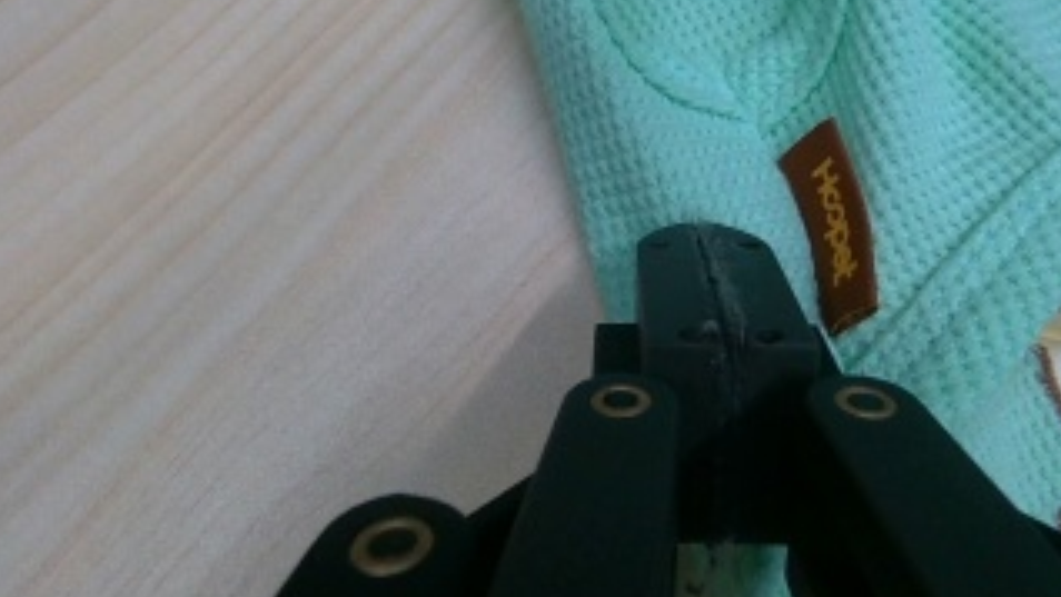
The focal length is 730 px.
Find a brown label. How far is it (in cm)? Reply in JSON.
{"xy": [829, 221], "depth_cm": 9.5}
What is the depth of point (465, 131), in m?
0.123
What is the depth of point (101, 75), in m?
0.123
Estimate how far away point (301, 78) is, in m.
0.125
